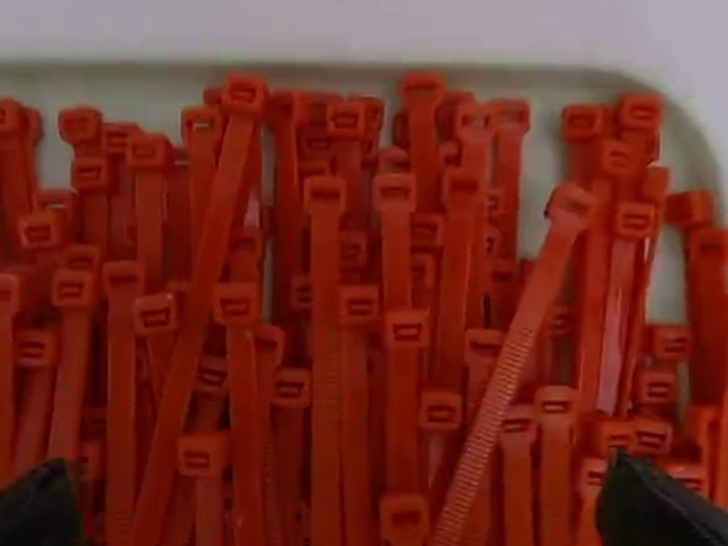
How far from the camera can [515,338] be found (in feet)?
0.449

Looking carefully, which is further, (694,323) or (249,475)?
(694,323)

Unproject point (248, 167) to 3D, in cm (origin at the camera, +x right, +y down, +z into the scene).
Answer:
(-2.6, -2.4, 14.0)

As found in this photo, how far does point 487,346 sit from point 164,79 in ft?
0.320

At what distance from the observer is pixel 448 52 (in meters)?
0.150

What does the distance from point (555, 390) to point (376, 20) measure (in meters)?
0.101

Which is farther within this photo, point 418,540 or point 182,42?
point 182,42

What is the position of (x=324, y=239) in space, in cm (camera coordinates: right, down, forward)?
(-0.9, -0.7, 13.6)

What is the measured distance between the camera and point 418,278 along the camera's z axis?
13.9cm

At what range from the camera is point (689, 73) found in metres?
0.165

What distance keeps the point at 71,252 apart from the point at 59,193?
0.017 m

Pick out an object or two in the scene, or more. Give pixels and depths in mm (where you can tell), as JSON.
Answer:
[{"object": "cable ties", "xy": [324, 319]}, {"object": "tray", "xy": [130, 73], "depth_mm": 147}]

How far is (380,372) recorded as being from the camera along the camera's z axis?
0.135 meters

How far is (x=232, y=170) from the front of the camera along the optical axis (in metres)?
0.137

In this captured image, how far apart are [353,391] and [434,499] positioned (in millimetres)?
28

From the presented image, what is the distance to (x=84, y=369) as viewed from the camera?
12.9cm

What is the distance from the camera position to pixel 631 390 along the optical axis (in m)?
0.149
